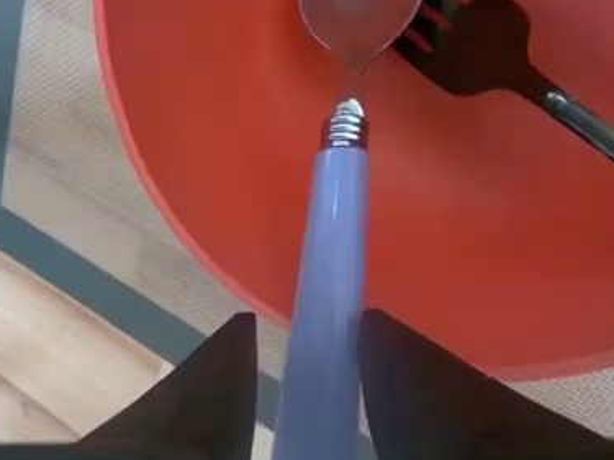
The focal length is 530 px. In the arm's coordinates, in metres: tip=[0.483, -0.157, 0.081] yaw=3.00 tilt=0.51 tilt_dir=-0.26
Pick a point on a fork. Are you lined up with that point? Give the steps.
Fork: pixel (593, 117)
Going straight down, the gripper lands at: (311, 332)
Error right in the image ≈ 0.044 m
Error up in the image ≈ 0.043 m
Image right, in the arm's axes = (cos(yaw), sin(yaw)) = (cos(3.00), sin(3.00)) = (-0.990, 0.141)
Image up, in the arm's axes = (-sin(yaw), cos(yaw)) = (-0.141, -0.990)
Move = error right × image right + error up × image up = 0.044 × (-0.990, 0.141) + 0.043 × (-0.141, -0.990) = (-0.050, -0.036) m
Goal = tip + move = (0.483, -0.157) + (-0.050, -0.036) = (0.433, -0.193) m
Length of the move = √((-0.050)² + (-0.036)²) = 0.062 m
Lined up (within 0.02 m)? 0.062 ≥ 0.02, so no
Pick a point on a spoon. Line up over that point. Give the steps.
Spoon: pixel (326, 272)
Going straight down, the gripper lands at: (311, 332)
Error right in the image ≈ 0.002 m
Error up in the image ≈ 0.012 m
Image right, in the arm's axes = (cos(yaw), sin(yaw)) = (cos(3.00), sin(3.00)) = (-0.990, 0.141)
Image up, in the arm's axes = (-sin(yaw), cos(yaw)) = (-0.141, -0.990)
Move = error right × image right + error up × image up = 0.002 × (-0.990, 0.141) + 0.012 × (-0.141, -0.990) = (-0.004, -0.012) m
Goal = tip + move = (0.483, -0.157) + (-0.004, -0.012) = (0.479, -0.169) m
Length of the move = √((-0.004)² + (-0.012)²) = 0.013 m
Lined up before the move (within 0.02 m)? 0.013 < 0.02, so yes
